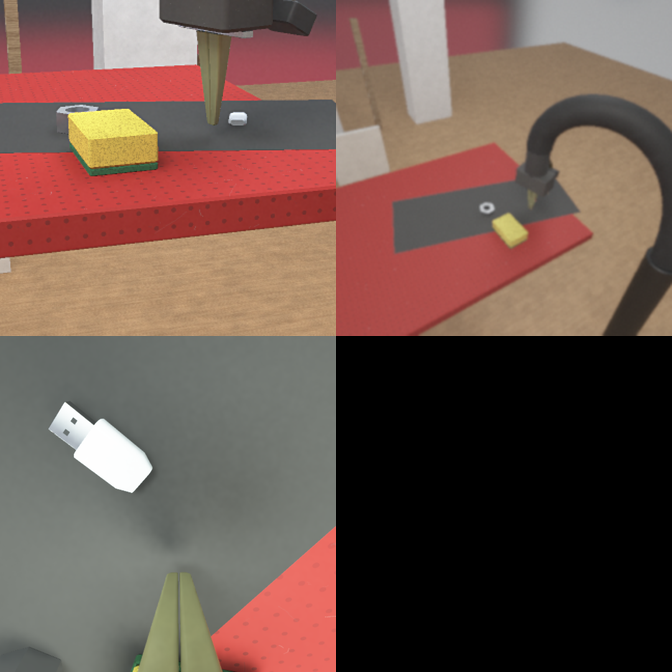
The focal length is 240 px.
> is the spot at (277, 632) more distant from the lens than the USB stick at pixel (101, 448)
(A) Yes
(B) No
(A) Yes
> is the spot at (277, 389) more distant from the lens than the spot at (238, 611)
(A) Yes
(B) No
(B) No
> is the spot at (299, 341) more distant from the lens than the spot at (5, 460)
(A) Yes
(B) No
(B) No
